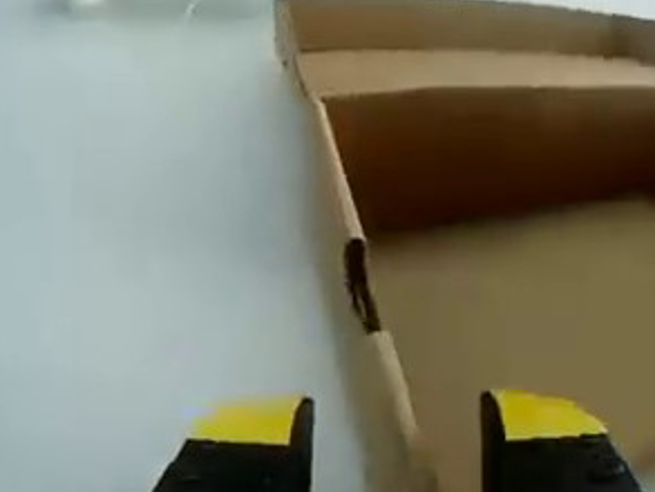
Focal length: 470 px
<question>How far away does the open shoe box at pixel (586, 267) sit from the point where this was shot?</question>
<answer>Approximately 22.3 centimeters</answer>
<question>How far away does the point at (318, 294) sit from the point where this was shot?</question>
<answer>Approximately 21.9 centimeters</answer>
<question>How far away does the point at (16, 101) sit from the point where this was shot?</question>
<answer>Approximately 28.7 centimeters</answer>
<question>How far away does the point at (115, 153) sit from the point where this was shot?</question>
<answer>Approximately 26.2 centimeters</answer>
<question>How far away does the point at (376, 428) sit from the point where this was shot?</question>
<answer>Approximately 18.6 centimeters</answer>
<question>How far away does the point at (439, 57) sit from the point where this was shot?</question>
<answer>Approximately 28.2 centimeters</answer>
